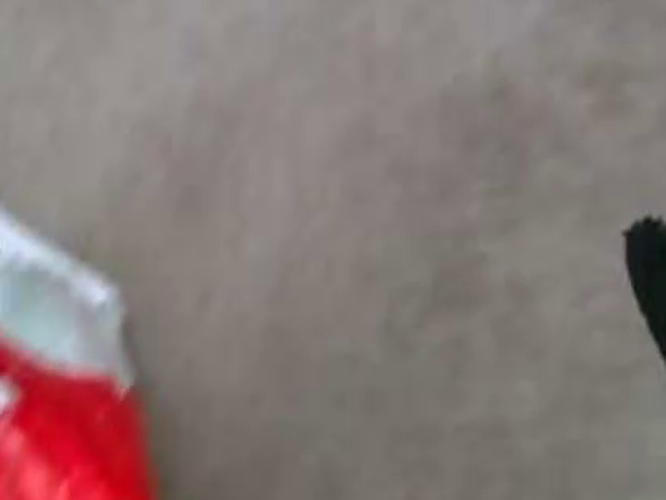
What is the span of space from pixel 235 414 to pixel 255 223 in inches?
2.06

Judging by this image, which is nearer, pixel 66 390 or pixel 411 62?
pixel 66 390

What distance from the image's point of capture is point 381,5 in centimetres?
30.6

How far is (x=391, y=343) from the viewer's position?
0.862ft

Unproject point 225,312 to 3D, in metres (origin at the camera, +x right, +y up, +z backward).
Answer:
(-0.037, -0.016, -0.263)

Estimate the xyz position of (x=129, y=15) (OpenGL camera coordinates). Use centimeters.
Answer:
(-8.0, 6.9, -29.9)

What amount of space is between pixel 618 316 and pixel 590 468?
41mm

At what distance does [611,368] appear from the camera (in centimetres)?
26.4

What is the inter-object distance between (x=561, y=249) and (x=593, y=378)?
0.035 metres

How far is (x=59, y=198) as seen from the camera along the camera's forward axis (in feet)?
0.895

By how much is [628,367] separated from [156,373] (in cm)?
15.4

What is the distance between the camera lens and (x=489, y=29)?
30.4 cm

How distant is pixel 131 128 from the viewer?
0.930 feet

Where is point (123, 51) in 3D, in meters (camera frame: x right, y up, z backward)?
(-0.081, 0.057, -0.294)

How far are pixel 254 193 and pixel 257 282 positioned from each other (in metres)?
0.026

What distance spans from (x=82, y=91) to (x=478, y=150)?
14.8 cm

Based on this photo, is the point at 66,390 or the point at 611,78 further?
the point at 611,78

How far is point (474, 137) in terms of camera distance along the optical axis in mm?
289

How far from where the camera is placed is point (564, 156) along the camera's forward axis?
288 mm

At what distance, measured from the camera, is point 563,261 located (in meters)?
0.275

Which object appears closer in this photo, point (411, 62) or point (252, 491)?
point (252, 491)
